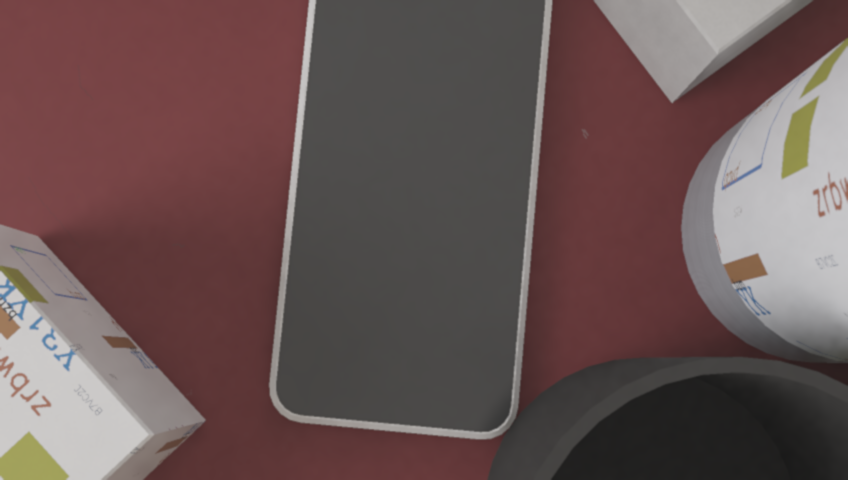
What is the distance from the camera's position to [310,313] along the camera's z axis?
341 millimetres

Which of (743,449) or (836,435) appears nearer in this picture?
(836,435)

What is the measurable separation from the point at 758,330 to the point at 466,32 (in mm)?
117

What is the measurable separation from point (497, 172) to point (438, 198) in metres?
0.018

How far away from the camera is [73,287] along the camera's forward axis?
33.7 cm

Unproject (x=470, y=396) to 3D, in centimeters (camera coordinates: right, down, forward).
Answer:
(1.3, 4.4, 33.9)

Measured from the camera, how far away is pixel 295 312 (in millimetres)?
341

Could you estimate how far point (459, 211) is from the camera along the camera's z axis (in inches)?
13.54

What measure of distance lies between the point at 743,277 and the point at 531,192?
0.071 m

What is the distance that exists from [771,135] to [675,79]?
0.076 metres

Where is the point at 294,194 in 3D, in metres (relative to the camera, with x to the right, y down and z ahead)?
(-0.037, -0.013, 0.345)

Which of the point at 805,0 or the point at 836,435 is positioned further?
the point at 805,0

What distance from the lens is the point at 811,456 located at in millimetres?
310

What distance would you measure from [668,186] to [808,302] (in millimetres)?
96

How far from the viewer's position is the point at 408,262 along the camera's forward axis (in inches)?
13.49

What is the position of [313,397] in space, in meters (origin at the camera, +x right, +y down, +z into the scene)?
(-0.031, 0.044, 0.339)

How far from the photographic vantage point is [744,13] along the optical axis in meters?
0.298

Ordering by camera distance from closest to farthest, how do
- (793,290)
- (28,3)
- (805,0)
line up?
(793,290) → (805,0) → (28,3)

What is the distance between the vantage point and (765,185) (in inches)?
10.34

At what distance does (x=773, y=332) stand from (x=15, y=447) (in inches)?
7.44

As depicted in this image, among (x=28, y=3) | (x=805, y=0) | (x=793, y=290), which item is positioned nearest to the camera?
(x=793, y=290)

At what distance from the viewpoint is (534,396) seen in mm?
347
